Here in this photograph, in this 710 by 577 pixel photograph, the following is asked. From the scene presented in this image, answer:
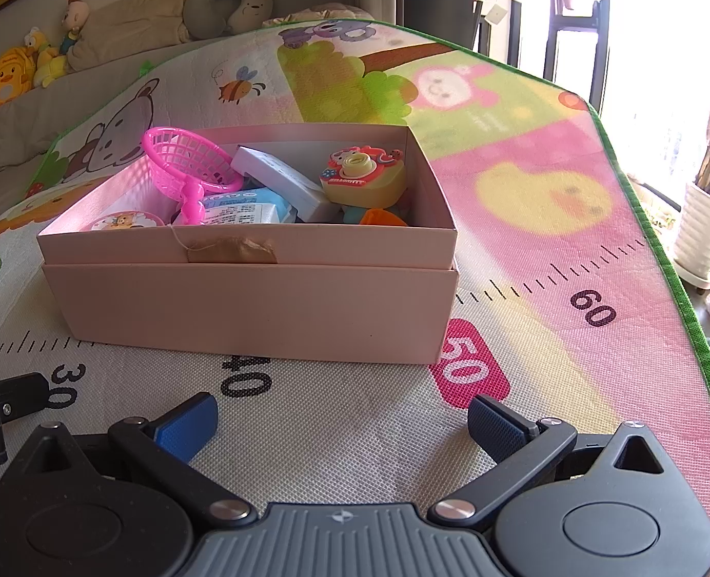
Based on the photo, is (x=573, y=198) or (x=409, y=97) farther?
(x=409, y=97)

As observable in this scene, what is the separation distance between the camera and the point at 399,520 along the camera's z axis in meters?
0.053

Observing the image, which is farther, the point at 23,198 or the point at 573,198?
the point at 23,198

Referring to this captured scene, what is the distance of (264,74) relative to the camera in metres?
0.499

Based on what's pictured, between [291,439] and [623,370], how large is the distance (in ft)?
0.554

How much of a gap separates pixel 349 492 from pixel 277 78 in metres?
0.543

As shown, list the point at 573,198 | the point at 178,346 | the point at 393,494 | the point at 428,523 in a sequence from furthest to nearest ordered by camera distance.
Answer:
1. the point at 573,198
2. the point at 178,346
3. the point at 393,494
4. the point at 428,523

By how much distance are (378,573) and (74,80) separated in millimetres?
1538

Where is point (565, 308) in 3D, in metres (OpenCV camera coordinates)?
(0.128, 0.011, 0.207)

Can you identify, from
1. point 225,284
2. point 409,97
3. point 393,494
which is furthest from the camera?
point 409,97

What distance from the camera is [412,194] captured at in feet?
0.791

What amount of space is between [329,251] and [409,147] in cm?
16.8

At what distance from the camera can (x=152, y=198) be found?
0.802ft

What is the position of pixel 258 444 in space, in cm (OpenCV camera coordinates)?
(-3.8, 6.1, 13.8)

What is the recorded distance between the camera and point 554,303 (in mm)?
211

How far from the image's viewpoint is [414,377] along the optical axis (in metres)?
0.169

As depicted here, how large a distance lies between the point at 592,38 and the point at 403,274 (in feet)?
9.699

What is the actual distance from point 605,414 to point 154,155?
11.35 inches

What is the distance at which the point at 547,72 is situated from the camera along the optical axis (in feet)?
8.359

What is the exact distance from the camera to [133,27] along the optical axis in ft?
3.023

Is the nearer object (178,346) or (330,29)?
(178,346)

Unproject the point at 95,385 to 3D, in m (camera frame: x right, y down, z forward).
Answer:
(-0.129, 0.047, 0.154)

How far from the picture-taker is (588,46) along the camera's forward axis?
1941 mm
